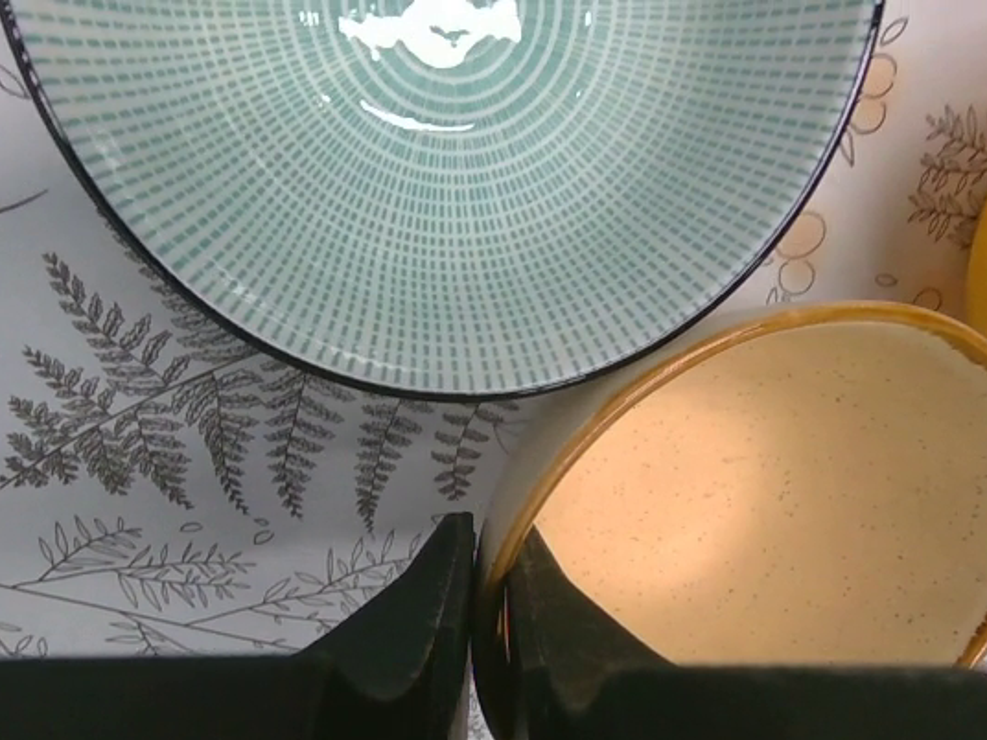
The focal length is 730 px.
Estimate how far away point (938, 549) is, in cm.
15.4
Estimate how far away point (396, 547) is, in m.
0.185
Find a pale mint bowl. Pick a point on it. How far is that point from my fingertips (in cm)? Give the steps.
Where the fingertips would meet: pixel (489, 536), depth ≈ 14.9 cm
Pale mint bowl: pixel (433, 197), depth ≈ 13.2 cm
Ahead = object depth - fingertip depth = 13.2 - 14.9 = -1.7 cm
Right of the fingertips ≈ -1.0 cm
Down from the fingertips ≈ -6.4 cm
Distance = sqrt(ahead^2 + right^2 + down^2) = sqrt((-1.7)^2 + (-1.0)^2 + (-6.4)^2) = 6.7 cm
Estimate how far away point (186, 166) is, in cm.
10.1
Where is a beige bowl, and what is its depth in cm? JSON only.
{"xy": [814, 486], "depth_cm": 16.7}
